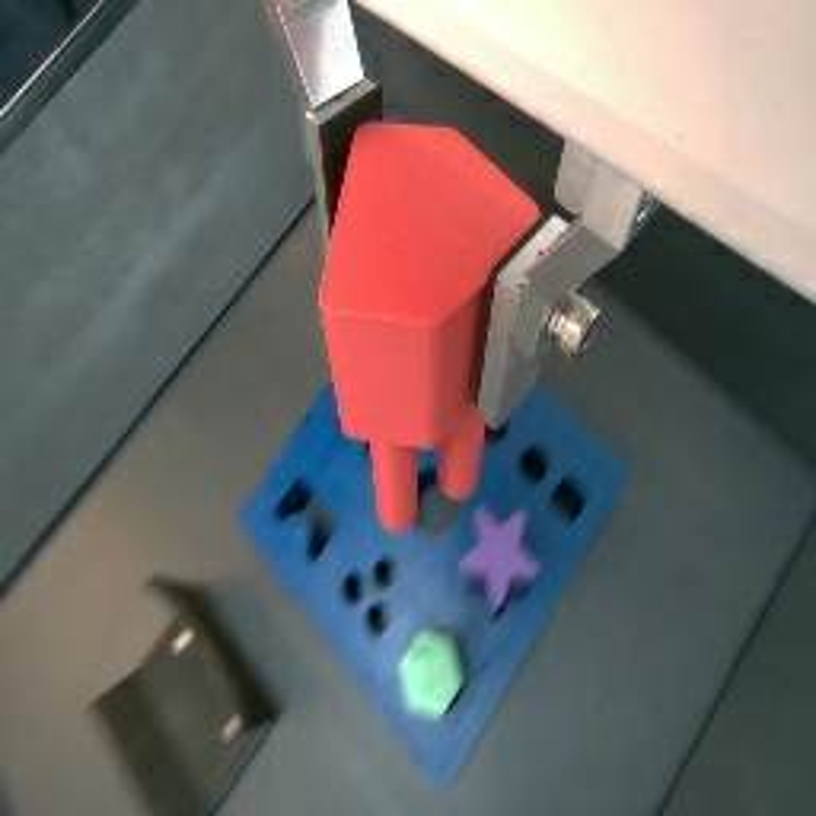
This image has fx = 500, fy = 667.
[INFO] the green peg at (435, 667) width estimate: 4 cm
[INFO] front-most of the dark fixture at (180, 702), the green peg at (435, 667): the green peg
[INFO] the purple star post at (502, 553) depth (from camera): 29 cm
